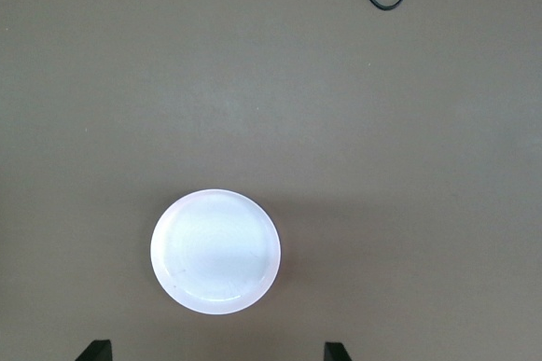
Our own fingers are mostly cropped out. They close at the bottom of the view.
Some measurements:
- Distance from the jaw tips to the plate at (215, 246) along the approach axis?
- approx. 36.4 cm
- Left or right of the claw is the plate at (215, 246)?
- left
